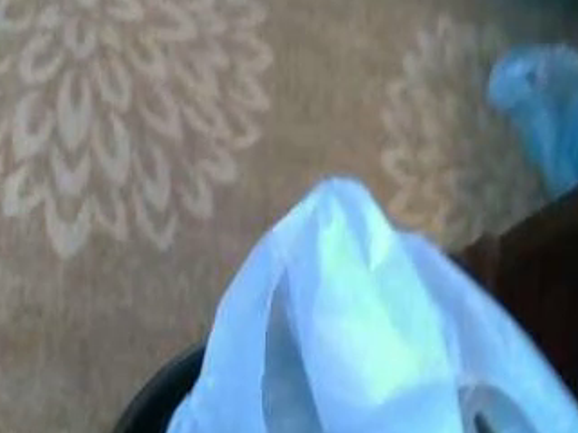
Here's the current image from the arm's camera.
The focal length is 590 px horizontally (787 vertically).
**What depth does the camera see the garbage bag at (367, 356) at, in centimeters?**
23.7

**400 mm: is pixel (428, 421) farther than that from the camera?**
no

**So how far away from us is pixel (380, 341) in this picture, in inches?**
9.4

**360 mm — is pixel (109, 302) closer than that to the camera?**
no

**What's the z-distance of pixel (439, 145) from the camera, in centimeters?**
81.1

